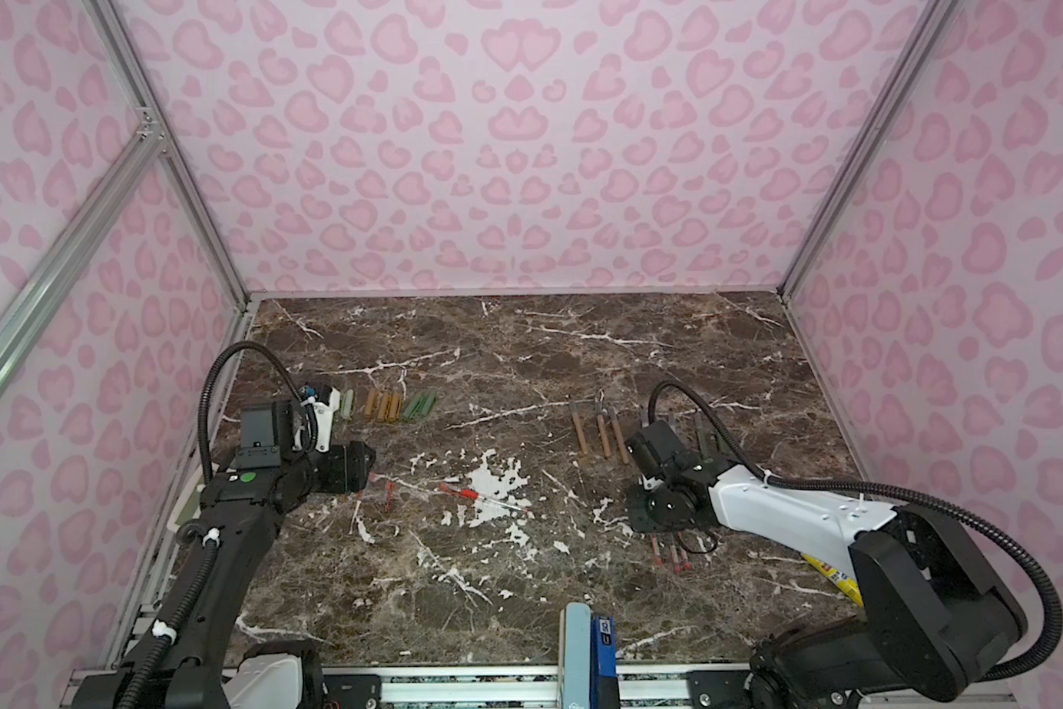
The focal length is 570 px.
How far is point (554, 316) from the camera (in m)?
1.190
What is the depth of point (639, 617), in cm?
82.3
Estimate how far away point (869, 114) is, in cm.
95.9
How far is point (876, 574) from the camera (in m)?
0.444
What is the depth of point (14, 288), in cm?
69.4
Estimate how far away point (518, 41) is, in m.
0.888
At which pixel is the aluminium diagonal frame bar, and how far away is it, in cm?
(142, 142), 90.7 cm
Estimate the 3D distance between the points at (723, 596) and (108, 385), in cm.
96.4
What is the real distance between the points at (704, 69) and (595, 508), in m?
0.722
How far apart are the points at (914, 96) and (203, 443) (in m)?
1.137
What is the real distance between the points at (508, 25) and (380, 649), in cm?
92.7
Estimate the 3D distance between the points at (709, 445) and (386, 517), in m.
0.562
